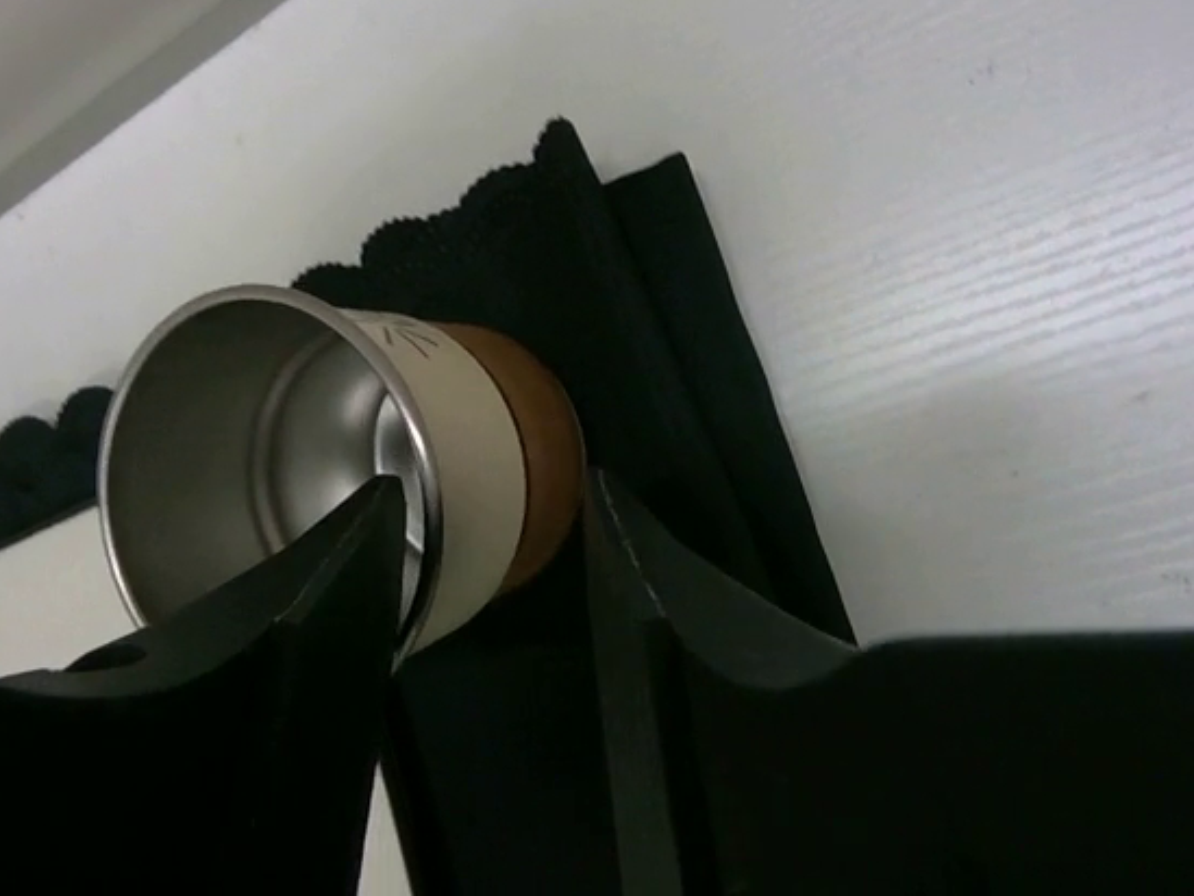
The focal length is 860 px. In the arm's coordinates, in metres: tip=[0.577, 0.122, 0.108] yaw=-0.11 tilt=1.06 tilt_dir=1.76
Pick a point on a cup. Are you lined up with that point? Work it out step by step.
Cup: at (259, 429)
Going straight down, the gripper lands at: (494, 491)
Error right in the picture ≈ -0.066 m
Error up in the picture ≈ 0.013 m
Picture right, in the arm's axes = (cos(yaw), sin(yaw)) = (cos(-0.11), sin(-0.11)) = (0.994, -0.110)
Picture up, in the arm's axes = (-sin(yaw), cos(yaw)) = (0.110, 0.994)
Move = error right * picture right + error up * picture up = -0.066 * (0.994, -0.110) + 0.013 * (0.110, 0.994) = (-0.064, 0.020) m
Target = tip + move = (0.577, 0.122) + (-0.064, 0.020) = (0.513, 0.142) m
Length of the move = sqrt((-0.064)^2 + 0.020^2) = 0.067 m
Lined up (within 0.02 m)? 0.067 >= 0.02, so no
